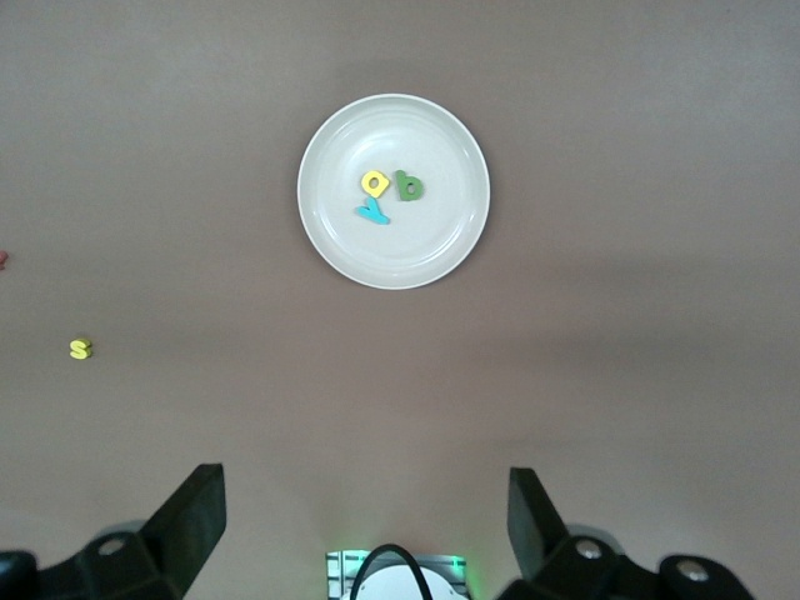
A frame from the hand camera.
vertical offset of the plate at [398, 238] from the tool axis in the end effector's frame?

Up by 8.6 centimeters.

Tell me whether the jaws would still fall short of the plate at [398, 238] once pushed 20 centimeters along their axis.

Yes.

